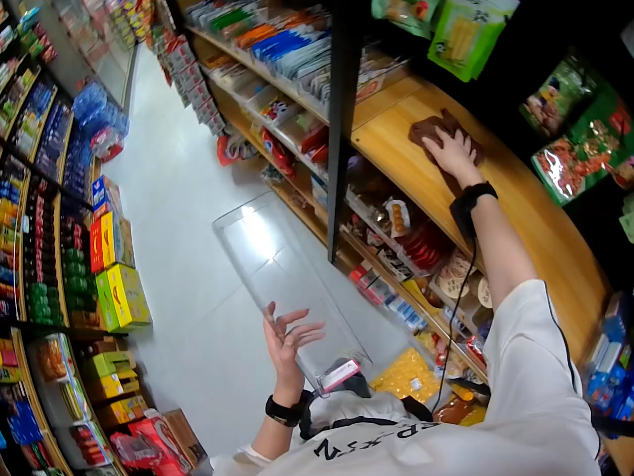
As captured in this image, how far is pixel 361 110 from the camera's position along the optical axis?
511 millimetres

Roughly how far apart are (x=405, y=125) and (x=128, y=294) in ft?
4.668

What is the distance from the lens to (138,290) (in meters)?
1.231

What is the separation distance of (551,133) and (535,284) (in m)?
0.248

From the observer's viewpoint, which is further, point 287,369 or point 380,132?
point 380,132

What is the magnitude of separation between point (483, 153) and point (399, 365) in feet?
3.389

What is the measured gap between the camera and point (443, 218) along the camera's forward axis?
16.96 inches

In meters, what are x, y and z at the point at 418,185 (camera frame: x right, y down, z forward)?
(0.177, -0.092, 0.447)

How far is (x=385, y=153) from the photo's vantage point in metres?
0.467

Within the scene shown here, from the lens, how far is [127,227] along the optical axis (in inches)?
55.17

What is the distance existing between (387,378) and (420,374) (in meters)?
0.172

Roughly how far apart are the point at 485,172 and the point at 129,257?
5.564 ft

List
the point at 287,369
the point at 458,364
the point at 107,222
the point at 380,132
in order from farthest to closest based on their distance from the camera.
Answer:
the point at 107,222 → the point at 458,364 → the point at 380,132 → the point at 287,369

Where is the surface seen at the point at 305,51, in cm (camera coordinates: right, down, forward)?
(-3.1, -40.4, 48.8)

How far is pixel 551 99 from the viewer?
0.244 meters

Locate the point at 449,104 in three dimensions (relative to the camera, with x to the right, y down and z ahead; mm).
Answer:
(297, -306, 511)

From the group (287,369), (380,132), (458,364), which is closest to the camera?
(287,369)

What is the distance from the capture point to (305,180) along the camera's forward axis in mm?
990

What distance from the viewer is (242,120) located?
1.028m

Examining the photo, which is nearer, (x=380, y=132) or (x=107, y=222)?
(x=380, y=132)

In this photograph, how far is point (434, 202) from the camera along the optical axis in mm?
437

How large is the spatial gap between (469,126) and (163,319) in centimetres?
147.5

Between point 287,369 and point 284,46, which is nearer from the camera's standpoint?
point 287,369
